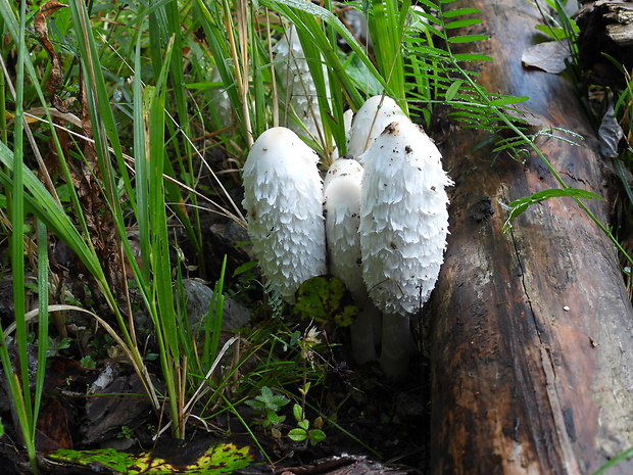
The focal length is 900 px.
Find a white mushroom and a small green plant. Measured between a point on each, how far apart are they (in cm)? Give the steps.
White mushroom: at (402, 229), depth: about 48.2 cm
Small green plant: at (269, 407), depth: about 47.2 cm
Difference across the image: about 11.8 cm
Depth difference = 48.2 - 47.2 = 1.0 cm
Total distance = sqrt(difference across the image^2 + depth difference^2) = sqrt(11.8^2 + 1.0^2) = 11.8 cm
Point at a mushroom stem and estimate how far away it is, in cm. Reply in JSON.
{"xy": [395, 345], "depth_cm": 54.9}
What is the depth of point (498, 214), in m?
0.541
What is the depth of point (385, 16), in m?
0.541
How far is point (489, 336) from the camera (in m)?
0.460
